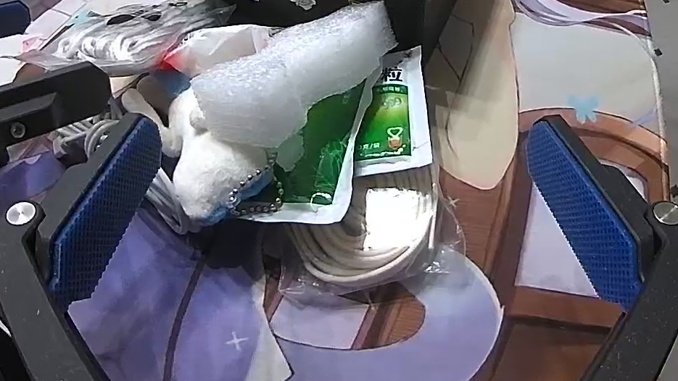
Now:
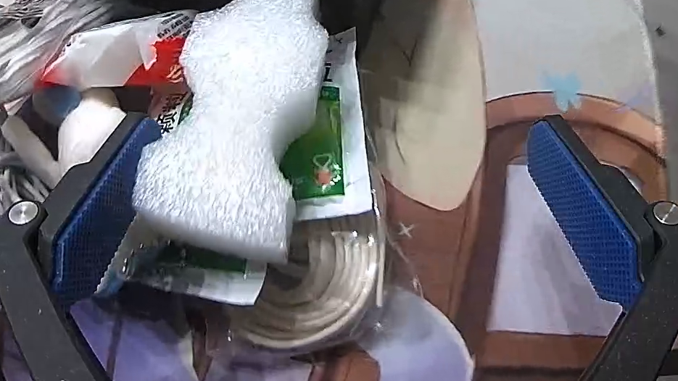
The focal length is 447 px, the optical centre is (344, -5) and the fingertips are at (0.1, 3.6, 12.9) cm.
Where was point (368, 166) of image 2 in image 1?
[430, 143]
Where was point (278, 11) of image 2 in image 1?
[364, 26]
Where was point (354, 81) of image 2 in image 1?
[420, 83]
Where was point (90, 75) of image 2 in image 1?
[208, 62]
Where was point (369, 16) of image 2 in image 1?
[431, 42]
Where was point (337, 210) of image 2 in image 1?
[402, 166]
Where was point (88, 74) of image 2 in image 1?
[207, 60]
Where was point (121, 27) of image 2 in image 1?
[238, 27]
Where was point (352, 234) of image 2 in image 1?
[411, 192]
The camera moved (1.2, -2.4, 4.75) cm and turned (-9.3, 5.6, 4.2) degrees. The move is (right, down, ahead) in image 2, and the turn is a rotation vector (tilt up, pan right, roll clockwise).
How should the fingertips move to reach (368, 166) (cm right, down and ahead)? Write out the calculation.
Match in image 1: (430, 143)
Lens distortion: small
Corrected for the turn = (430, 143) rotated by (9.3, -5.6, -4.2) degrees = (390, 60)
Parallax in y = 60 - 166 = -106 px
Pixels from centre = 60 - (-5) = 65 px
Depth = (focal length * move down - pixels from centre * move ahead) / parallax = (447 * (-2.4) - 65 * 4.75) / (-106) = (-1072.8 - 308.75) / (-106) = -1381.55 / (-106) = 13.0 cm
Right of the camera ~ 0.7 cm
Down from the camera ~ 5.3 cm
Offset = (right, down, depth) - fingertips = (0.7, 5.3, 13.0) - (0.1, 3.6, 12.9) = (0.6, 1.7, 0.1) cm
Would closing now pinch that exact spot? maybe
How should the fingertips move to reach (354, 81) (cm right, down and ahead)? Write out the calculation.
Match in image 1: (420, 83)
Lens distortion: small
Corrected for the turn = (420, 83) rotated by (9.3, -5.6, -4.2) degrees = (378, 5)
Parallax in y = 5 - 81 = -76 px
Pixels from centre = 5 - (-5) = 10 px
Depth = (focal length * move down - pixels from centre * move ahead) / parallax = (447 * (-2.4) - 10 * 4.75) / (-76) = (-1072.8 - 47.5) / (-76) = -1120.3 / (-76) = 14.7 cm
Right of the camera = (x - centre x) * depth / focal length = (354 - 344) * 14.7 / 447 = 0.3 cm
Down from the camera = (y - centre y) * depth / focal length = (81 - (-5)) * 14.7 / 447 = 2.8 cm
Offset = (right, down, depth) - fingertips = (0.3, 2.8, 14.7) - (0.1, 3.6, 12.9) = (0.2, -0.8, 1.8) cm
Would closing now pinch that exact spot? no
